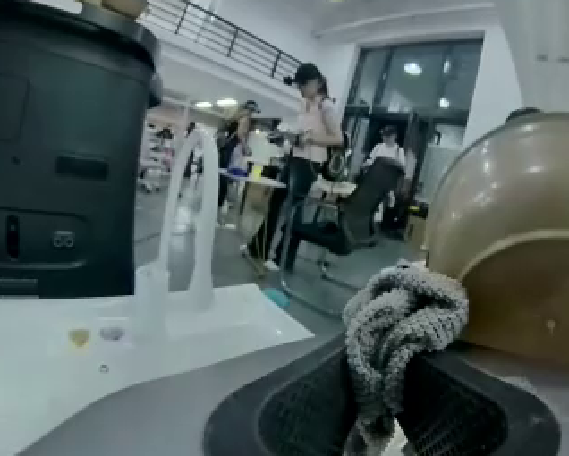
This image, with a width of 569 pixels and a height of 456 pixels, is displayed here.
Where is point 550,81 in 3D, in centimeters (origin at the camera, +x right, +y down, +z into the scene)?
(276.4, -159.5, 172.6)

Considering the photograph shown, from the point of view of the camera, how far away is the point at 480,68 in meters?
3.244

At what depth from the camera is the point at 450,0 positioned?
3143mm

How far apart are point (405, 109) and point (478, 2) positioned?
2.492 m

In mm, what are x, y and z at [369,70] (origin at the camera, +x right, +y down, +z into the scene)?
(1793, -3656, 5404)

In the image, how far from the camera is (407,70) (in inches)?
183.80

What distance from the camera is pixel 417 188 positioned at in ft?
15.099

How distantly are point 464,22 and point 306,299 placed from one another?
5.261 metres

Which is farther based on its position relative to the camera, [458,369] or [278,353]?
[278,353]

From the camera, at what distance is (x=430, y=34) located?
12.774 ft

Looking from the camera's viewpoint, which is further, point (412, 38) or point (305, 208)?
point (412, 38)

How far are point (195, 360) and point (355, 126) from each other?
5994mm

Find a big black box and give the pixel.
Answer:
[31, 165]

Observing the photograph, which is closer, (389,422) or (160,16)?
(389,422)

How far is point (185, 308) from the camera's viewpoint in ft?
1.842

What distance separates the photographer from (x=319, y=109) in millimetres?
1783

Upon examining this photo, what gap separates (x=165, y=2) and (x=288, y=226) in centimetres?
512.9

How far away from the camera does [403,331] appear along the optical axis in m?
0.081
